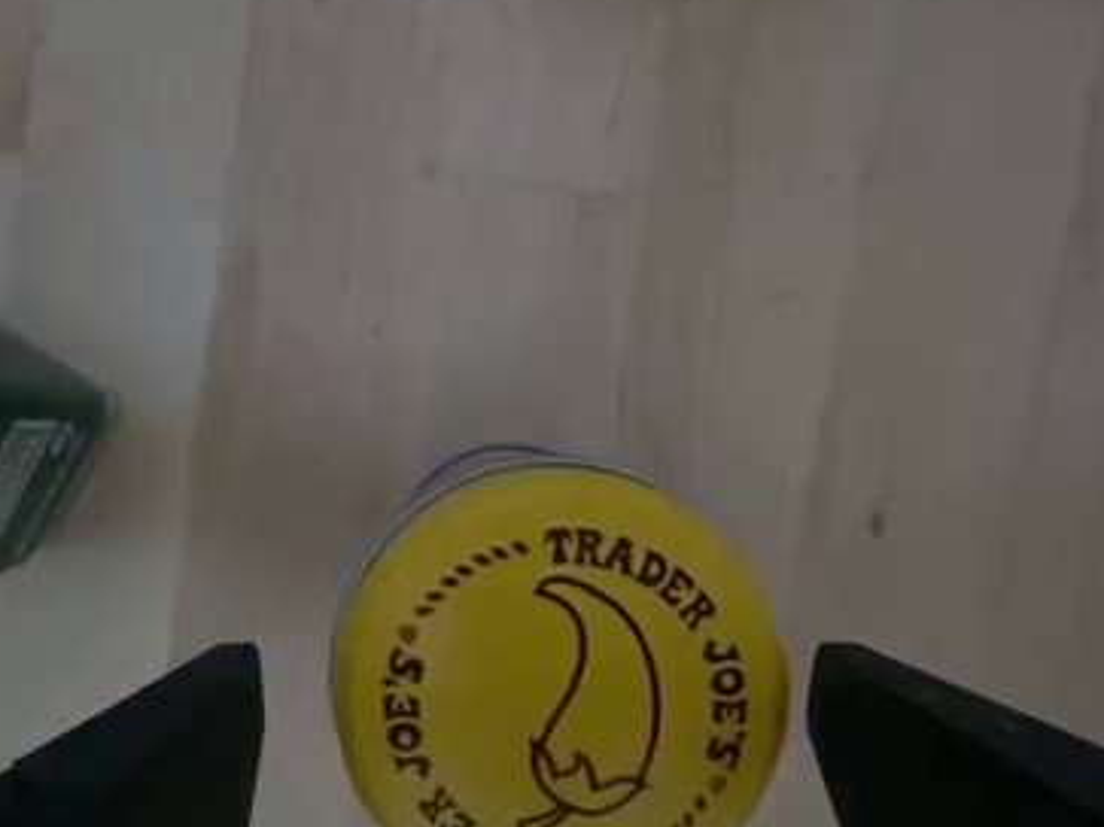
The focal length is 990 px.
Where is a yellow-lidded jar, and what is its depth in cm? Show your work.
Pixel: (564, 685)
Edges: (350, 599), (768, 782)
Span in the image = √((768 − 350)² + (782 − 599)²) = 456 px
Physical span ≈ 4.8 cm
Distance = focal length × physical span ÷ span in the image = 990 × 4.8 ÷ 456 = 10.4 cm
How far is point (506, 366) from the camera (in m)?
0.206
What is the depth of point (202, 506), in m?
0.211
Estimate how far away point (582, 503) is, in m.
0.100
